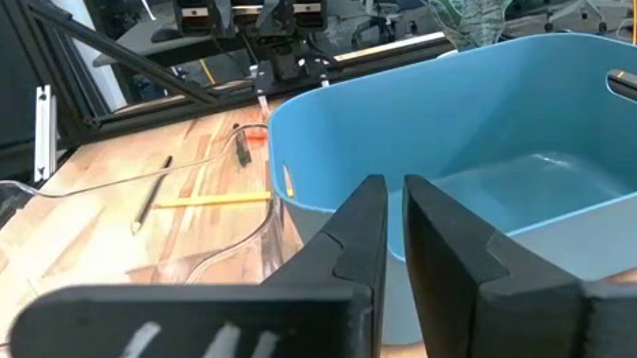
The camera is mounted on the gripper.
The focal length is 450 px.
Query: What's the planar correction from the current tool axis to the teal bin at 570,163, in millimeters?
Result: 186 millimeters right; 126 millimeters down
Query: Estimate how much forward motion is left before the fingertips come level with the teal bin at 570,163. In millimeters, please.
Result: 271 millimeters
